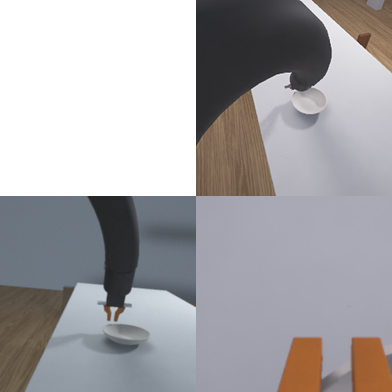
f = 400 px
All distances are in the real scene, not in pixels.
Euclidean distance the point at column 239, row 229 to the point at column 358, row 265: 5.0 centimetres
distance camera to the point at column 238, row 387: 16.2 centimetres
range to the point at column 358, row 265: 16.1 centimetres
depth to the point at column 200, row 324: 16.6 centimetres
the point at column 200, row 324–the point at column 272, row 302 distance: 3.0 centimetres
